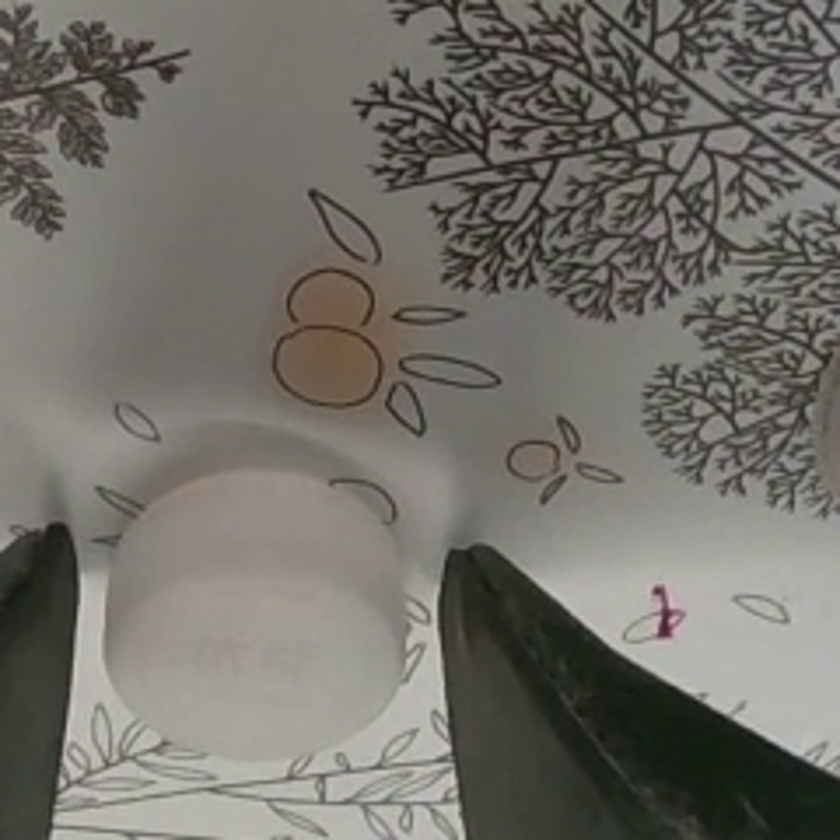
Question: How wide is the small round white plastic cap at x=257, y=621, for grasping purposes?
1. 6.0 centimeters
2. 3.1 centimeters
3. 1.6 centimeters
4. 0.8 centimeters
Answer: 2

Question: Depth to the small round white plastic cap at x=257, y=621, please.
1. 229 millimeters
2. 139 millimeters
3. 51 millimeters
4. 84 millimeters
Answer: 2

